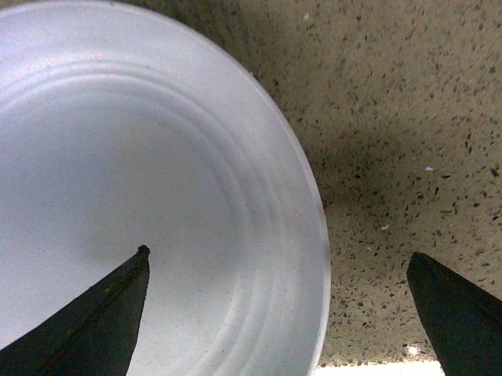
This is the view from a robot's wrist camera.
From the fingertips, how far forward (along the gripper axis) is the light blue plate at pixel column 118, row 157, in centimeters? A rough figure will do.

about 6cm

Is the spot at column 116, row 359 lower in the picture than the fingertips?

yep

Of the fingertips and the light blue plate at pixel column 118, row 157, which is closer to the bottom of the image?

the fingertips

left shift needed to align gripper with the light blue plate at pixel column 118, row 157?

yep

